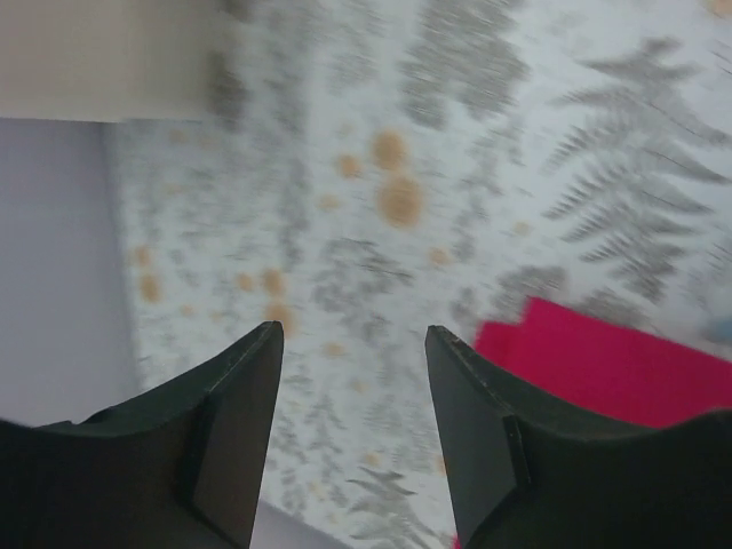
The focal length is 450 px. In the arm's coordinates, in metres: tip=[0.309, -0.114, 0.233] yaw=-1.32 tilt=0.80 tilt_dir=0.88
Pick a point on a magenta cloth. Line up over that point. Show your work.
Magenta cloth: pixel (626, 374)
Spot straight below the gripper: (506, 240)
Gap right in the image: about 0.088 m
Gap up in the image: about -0.081 m
Image right, in the arm's axes = (cos(yaw), sin(yaw)) = (cos(-1.32), sin(-1.32)) = (0.248, -0.969)
Image up, in the arm's axes = (-sin(yaw), cos(yaw)) = (0.969, 0.248)
Move = gap right * image right + gap up * image up = 0.088 * (0.248, -0.969) + (-0.081) * (0.969, 0.248) = (-0.057, -0.105) m
New position = tip + move = (0.309, -0.114) + (-0.057, -0.105) = (0.252, -0.219) m
Length of the move = sqrt((-0.057)^2 + (-0.105)^2) = 0.119 m
Lined up to begin with (within 0.02 m)? 0.119 >= 0.02, so no
